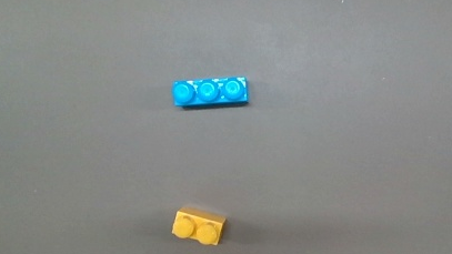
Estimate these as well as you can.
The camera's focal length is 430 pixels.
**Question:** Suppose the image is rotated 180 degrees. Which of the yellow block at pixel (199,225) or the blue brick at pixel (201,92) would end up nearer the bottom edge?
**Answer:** The blue brick.

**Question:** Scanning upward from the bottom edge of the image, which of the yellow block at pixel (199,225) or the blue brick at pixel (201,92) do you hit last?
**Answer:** The blue brick.

